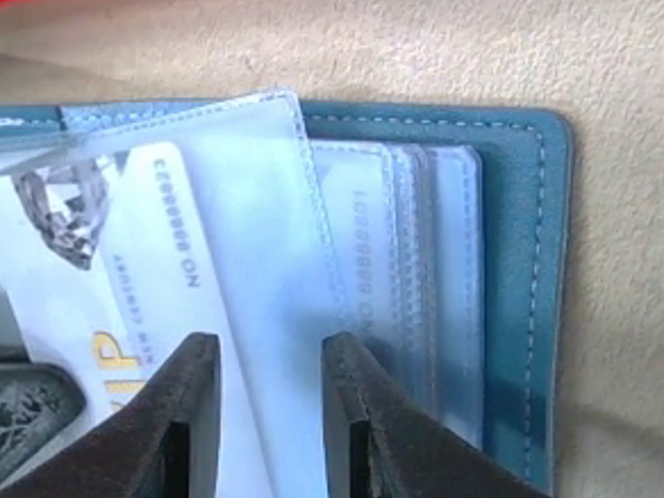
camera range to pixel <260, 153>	0.15 metres.
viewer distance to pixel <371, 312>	0.15 metres.
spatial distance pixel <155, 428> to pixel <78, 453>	0.01 metres.
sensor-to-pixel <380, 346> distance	0.15 metres.
